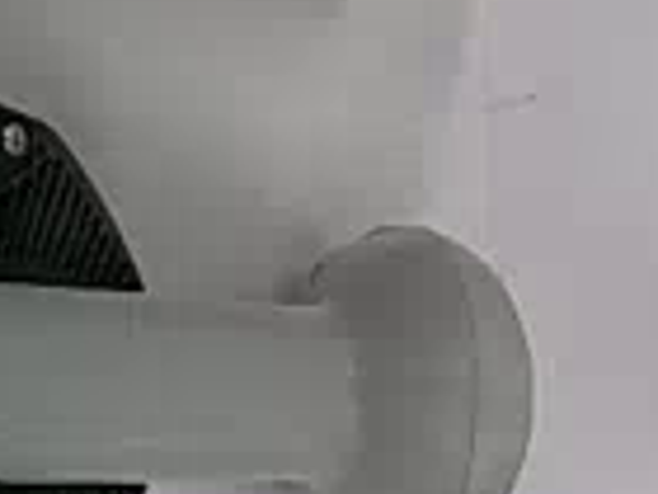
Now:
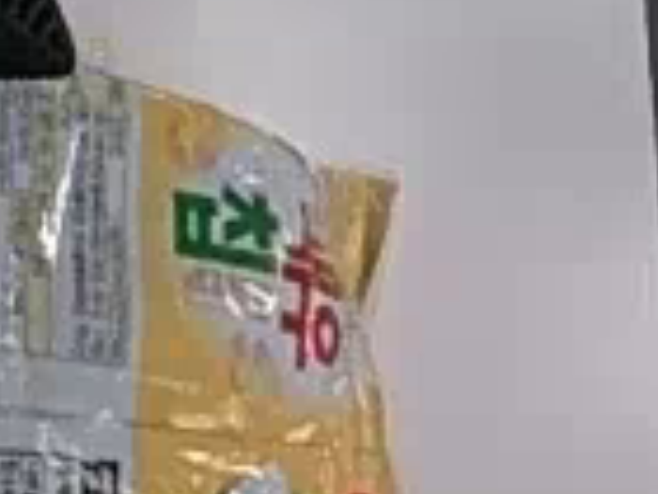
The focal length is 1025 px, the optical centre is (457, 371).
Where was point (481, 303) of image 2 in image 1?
out of view
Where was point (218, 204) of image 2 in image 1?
out of view
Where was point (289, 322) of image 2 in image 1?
out of view
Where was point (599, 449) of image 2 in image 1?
out of view
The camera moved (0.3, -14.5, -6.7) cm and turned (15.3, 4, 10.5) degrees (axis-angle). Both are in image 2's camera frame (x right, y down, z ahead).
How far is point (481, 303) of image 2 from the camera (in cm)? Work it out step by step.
Match in image 1: out of view, so can't triangulate
Depth by eye ≈ 45.5 cm
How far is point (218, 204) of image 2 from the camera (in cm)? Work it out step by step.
Match in image 1: out of view, so can't triangulate
Depth by eye ≈ 25.2 cm
